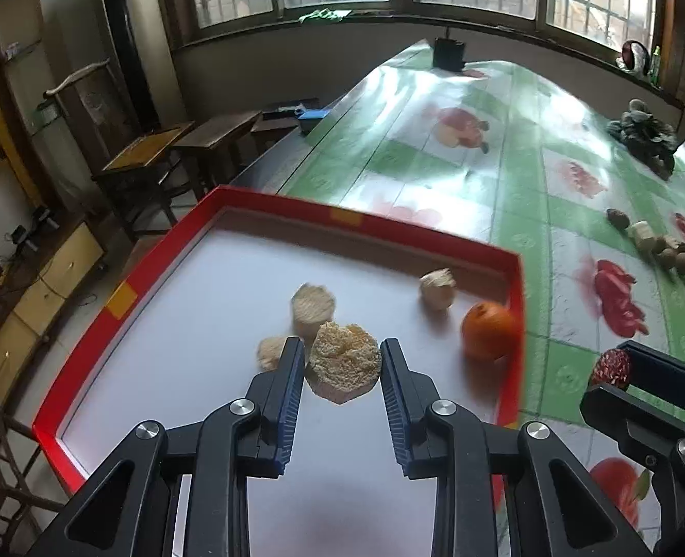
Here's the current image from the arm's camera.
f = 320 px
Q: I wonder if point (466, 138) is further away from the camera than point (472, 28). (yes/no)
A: No
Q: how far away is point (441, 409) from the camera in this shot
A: 3.0 in
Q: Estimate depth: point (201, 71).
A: 55.8 in
